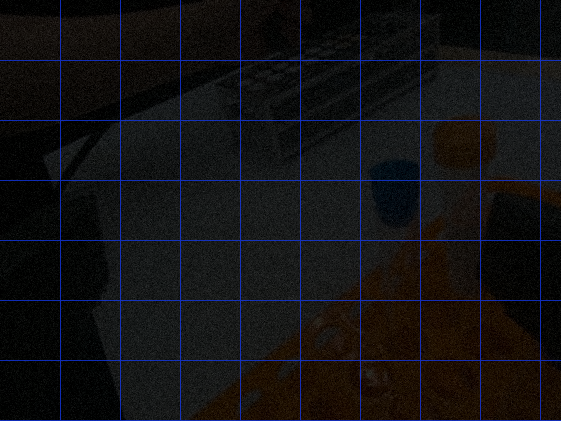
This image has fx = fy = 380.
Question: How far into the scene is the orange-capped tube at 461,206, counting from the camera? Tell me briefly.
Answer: 6.0 inches or so.

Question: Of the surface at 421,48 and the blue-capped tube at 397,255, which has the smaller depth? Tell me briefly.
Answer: The blue-capped tube at 397,255, by the look of it.

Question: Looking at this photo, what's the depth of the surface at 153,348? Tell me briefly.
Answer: Estimated at 10.0 inches.

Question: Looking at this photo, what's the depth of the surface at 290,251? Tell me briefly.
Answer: Close to 11.7 inches.

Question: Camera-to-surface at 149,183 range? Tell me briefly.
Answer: Roughly 16.8 inches.

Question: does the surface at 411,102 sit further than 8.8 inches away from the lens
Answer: yes

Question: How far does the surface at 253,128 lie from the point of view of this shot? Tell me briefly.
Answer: Close to 15.6 inches.

